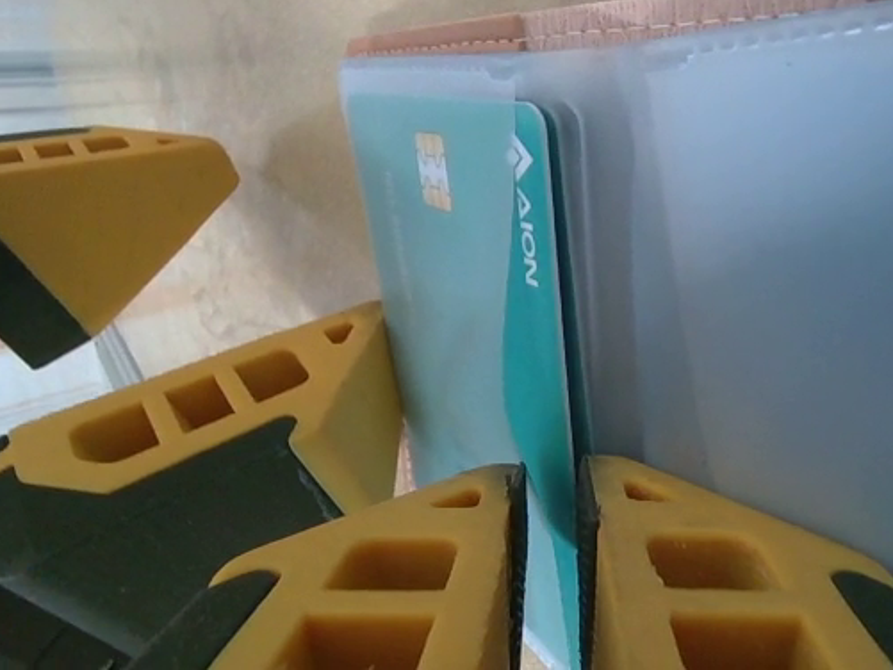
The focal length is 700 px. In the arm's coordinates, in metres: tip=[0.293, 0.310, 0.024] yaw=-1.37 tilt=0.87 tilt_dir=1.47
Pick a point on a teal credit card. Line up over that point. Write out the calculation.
Teal credit card: pixel (457, 179)
Going straight down, the gripper lands at: (563, 486)
Error right in the picture ~ -0.022 m
Error up in the picture ~ 0.039 m
Picture right, in the arm's axes = (cos(yaw), sin(yaw)) = (cos(-1.37), sin(-1.37)) = (0.199, -0.980)
Picture up, in the arm's axes = (-sin(yaw), cos(yaw)) = (0.980, 0.199)
Move = error right * picture right + error up * picture up = -0.022 * (0.199, -0.980) + 0.039 * (0.980, 0.199) = (0.034, 0.029) m
Goal = tip + move = (0.293, 0.310) + (0.034, 0.029) = (0.327, 0.339) m
Length of the move = sqrt(0.034**2 + 0.029**2) = 0.045 m
Already lined up (within 0.02 m)? 0.045 >= 0.02, so no
